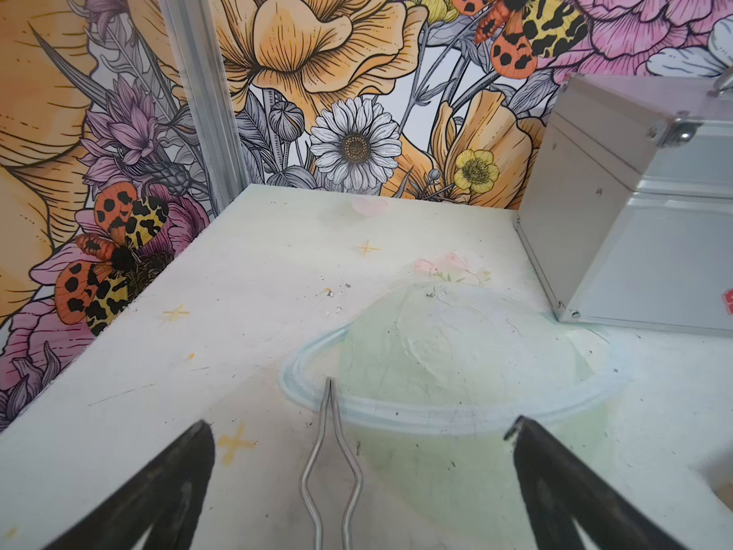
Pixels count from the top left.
In the actual world, the spot at 369,280 is how far from the spot at 582,383? Give it in metres. Number only.
0.194

I'm trying to figure out if the spot at 369,234 or the spot at 689,166 is closer to the camera. Which?
spot at 689,166

If you measured straight from the spot at 369,234 to the spot at 232,511 with a ruler, what would you get? Give it in metres. Number only.
0.273

Which lies at the greater depth: the spot at 369,280 or the spot at 427,184?
spot at 427,184

How far would I have to move to get from the spot at 689,166 to the spot at 427,184 in a straight line? Give it in metres. Number only.
0.285

Which is the more faraway one, the spot at 582,383 or the spot at 138,241?
spot at 138,241

If I'm looking through this camera, how far away is the spot at 232,511? Give it in metres. Number only.
0.175

